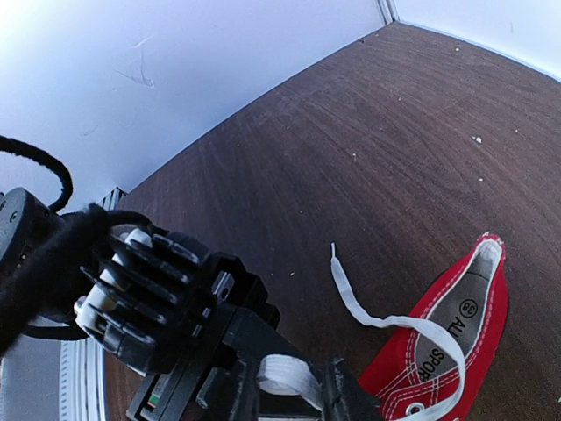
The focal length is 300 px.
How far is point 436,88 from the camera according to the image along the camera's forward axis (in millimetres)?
336

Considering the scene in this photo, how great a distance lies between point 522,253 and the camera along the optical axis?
7.14 inches

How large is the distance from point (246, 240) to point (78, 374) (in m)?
0.329

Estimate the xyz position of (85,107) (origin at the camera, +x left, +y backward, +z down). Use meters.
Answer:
(0.392, -0.471, -0.199)

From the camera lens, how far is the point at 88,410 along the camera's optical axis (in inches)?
10.53

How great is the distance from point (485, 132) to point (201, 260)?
1.038 ft

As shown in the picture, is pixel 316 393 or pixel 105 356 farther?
pixel 105 356

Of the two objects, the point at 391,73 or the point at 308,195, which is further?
the point at 391,73

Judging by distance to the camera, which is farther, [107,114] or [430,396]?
[107,114]

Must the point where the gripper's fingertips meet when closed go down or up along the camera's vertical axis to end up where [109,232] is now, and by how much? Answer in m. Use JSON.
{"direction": "up", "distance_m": 0.049}

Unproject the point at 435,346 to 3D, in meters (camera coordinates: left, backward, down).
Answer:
(-0.080, -0.132, 0.073)

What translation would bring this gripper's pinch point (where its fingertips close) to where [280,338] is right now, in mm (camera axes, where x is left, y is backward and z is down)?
(3, -32, 3)

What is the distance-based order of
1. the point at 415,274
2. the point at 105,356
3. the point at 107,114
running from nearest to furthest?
1. the point at 415,274
2. the point at 105,356
3. the point at 107,114

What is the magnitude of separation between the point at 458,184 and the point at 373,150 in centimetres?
10.6

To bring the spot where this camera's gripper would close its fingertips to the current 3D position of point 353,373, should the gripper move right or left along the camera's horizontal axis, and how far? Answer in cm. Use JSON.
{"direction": "right", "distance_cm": 5.0}

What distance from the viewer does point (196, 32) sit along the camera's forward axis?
1.531 ft

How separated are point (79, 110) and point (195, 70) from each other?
0.816 feet

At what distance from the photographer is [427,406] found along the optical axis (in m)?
0.113

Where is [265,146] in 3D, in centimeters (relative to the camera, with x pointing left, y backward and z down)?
(2.8, -41.8, -8.8)

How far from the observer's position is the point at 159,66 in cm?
48.1

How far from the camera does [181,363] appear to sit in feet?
0.373

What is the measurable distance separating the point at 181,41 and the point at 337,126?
0.341m

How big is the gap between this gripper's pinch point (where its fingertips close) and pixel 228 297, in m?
0.067

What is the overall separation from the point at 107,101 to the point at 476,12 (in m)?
0.674

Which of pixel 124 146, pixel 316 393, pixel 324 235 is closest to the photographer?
pixel 316 393

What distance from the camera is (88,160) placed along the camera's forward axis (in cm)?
53.9

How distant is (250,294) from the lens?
161mm
